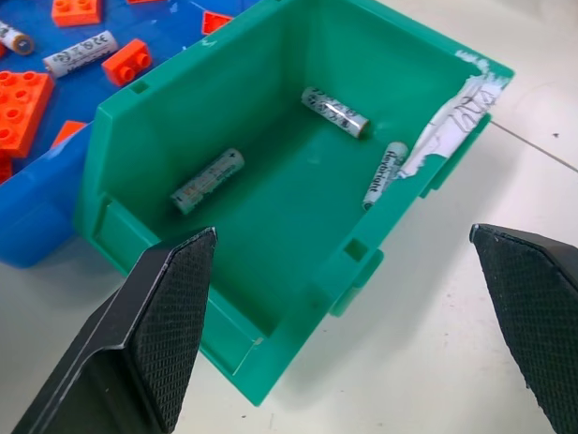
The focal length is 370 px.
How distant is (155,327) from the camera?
0.064 meters

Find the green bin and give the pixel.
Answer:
(274,300)

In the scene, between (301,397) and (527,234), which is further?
(301,397)

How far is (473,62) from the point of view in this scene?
186 mm

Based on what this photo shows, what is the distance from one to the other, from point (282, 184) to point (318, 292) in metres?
0.113

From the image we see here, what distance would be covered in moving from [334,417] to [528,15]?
39.0cm

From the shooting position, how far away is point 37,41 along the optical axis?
270mm

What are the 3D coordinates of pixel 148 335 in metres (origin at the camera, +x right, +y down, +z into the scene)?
(-0.024, 0.020, 0.062)

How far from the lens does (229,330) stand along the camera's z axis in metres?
0.139

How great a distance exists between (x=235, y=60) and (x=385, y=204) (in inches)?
4.38

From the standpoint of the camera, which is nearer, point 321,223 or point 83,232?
point 83,232

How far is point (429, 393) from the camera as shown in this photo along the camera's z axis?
184 mm

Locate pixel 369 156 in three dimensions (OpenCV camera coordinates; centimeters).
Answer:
(5.5, -4.1, 25.1)

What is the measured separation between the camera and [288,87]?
0.830 feet

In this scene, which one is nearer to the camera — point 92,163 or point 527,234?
point 527,234

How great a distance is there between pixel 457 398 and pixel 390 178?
122mm

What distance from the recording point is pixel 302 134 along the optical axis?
0.845 feet

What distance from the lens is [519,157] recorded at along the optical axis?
0.849ft
